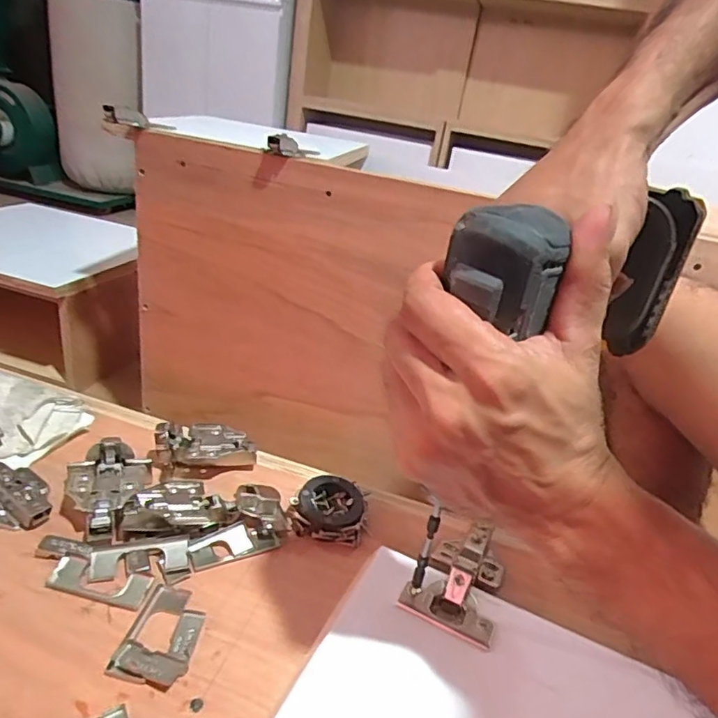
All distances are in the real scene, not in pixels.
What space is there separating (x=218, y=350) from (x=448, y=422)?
668mm

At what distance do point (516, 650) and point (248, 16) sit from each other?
255.1 centimetres

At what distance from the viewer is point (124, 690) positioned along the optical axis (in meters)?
0.30

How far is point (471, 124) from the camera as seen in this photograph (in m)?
2.21

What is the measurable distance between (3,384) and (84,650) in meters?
0.28

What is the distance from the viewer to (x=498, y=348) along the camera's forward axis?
226 mm

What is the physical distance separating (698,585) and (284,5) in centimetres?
222.5

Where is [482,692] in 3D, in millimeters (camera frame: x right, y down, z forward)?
(70, 189, 316)

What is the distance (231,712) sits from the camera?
30.4 cm

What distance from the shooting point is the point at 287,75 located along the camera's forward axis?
2176 mm

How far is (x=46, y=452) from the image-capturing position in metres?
0.46

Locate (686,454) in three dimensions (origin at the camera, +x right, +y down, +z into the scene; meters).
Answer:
(0.313, 0.091, 0.531)

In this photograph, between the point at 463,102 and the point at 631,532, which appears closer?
the point at 631,532

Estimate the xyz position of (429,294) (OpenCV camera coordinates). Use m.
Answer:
(0.030, -0.028, 0.242)

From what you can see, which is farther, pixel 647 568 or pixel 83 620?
pixel 83 620

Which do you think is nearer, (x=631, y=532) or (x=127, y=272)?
(x=631, y=532)

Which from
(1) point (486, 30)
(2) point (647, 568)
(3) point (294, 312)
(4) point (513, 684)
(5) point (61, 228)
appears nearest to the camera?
(2) point (647, 568)

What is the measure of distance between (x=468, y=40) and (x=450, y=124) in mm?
349

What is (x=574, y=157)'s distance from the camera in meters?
0.28

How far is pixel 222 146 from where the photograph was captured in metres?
0.71

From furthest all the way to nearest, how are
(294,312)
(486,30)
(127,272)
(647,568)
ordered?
(486,30) > (127,272) > (294,312) > (647,568)

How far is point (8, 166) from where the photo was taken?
92.73 inches

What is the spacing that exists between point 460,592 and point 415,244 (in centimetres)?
46.0
